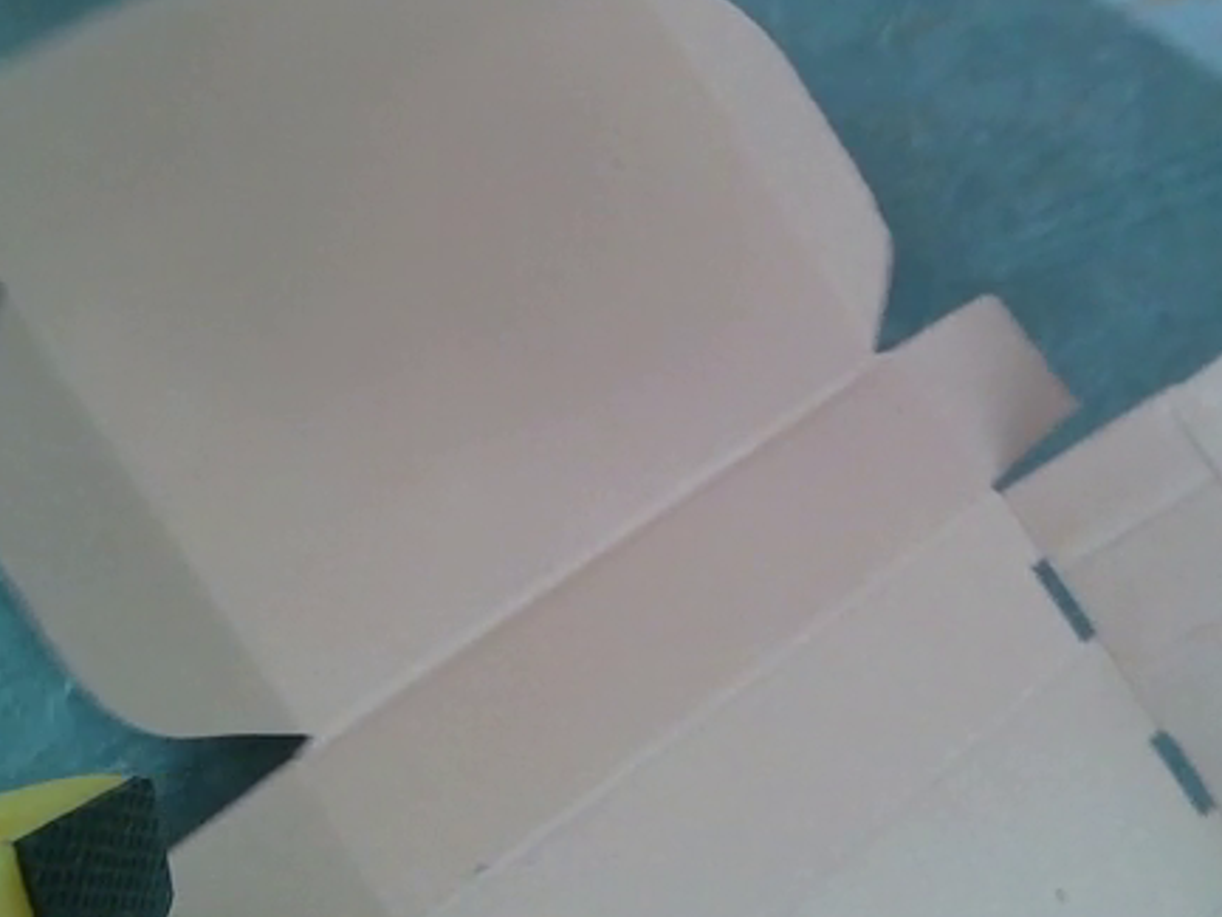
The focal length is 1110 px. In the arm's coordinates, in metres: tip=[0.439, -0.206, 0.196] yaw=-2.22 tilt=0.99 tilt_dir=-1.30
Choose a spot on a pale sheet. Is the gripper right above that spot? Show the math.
Pale sheet: at (512, 306)
Going straight down, the gripper lands at: (116, 776)
Error right in the image ≈ 0.041 m
Error up in the image ≈ 0.089 m
Image right, in the arm's axes = (cos(yaw), sin(yaw)) = (cos(-2.22), sin(-2.22)) = (-0.605, -0.797)
Image up, in the arm's axes = (-sin(yaw), cos(yaw)) = (0.797, -0.605)
Move = error right × image right + error up × image up = 0.041 × (-0.605, -0.797) + 0.089 × (0.797, -0.605) = (0.046, -0.087) m
Goal = tip + move = (0.439, -0.206) + (0.046, -0.087) = (0.485, -0.293) m
Distance to move = √(0.046² + (-0.087)²) = 0.098 m
Lined up (within 0.02 m)? 0.098 ≥ 0.02, so no
